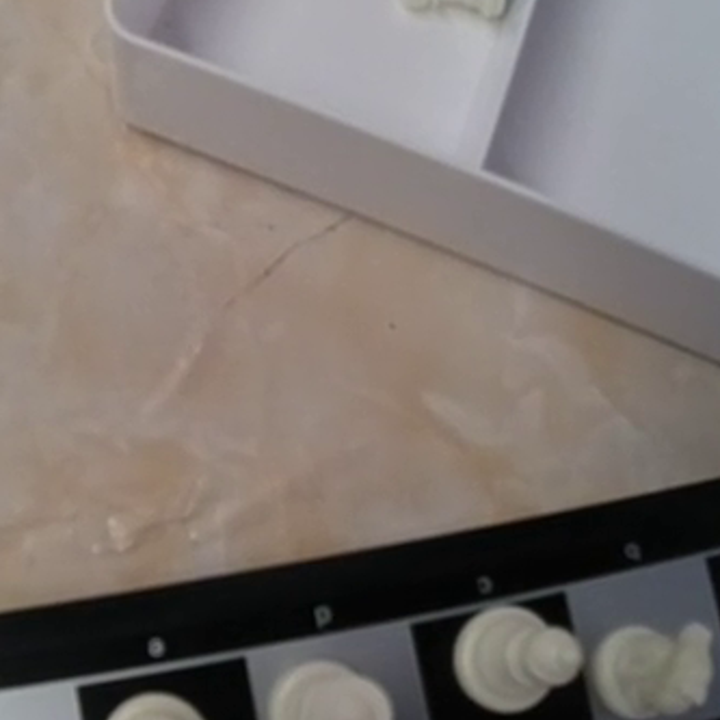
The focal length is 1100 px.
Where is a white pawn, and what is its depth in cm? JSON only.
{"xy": [515, 658], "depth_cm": 19.3}
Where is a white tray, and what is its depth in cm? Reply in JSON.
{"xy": [677, 143], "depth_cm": 25.4}
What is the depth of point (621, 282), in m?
0.23
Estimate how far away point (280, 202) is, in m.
0.24
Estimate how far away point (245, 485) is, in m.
0.23
